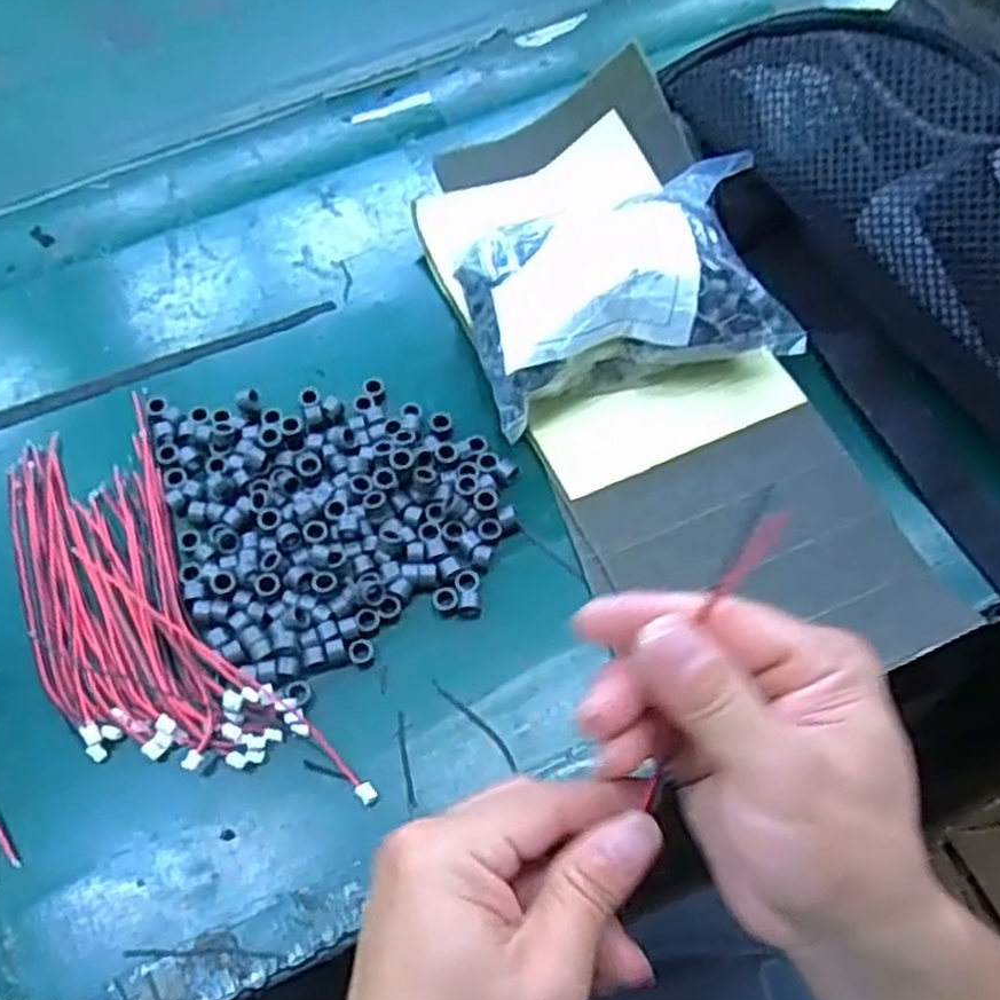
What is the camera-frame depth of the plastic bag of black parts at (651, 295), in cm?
40.0
